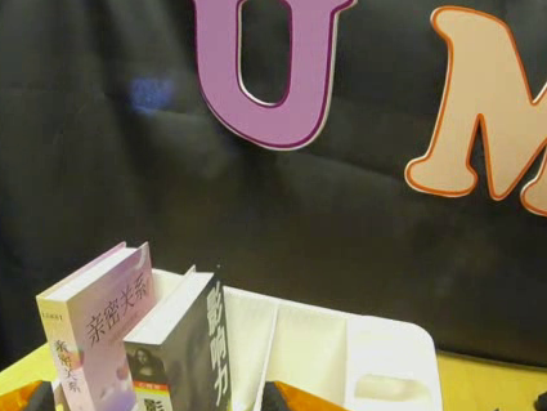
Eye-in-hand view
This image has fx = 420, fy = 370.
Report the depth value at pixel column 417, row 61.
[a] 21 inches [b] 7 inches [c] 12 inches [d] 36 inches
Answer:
[a] 21 inches
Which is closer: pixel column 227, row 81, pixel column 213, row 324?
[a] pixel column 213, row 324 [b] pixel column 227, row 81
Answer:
[a] pixel column 213, row 324
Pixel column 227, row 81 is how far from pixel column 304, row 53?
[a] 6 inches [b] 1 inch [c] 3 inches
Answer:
[a] 6 inches
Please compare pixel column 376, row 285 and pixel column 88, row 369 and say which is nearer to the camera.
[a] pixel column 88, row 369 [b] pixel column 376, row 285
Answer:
[a] pixel column 88, row 369
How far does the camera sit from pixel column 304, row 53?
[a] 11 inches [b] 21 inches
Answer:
[b] 21 inches
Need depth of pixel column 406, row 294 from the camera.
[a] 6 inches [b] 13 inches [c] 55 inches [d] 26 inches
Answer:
[d] 26 inches
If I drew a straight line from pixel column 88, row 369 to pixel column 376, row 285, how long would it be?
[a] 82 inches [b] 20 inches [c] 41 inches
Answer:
[b] 20 inches
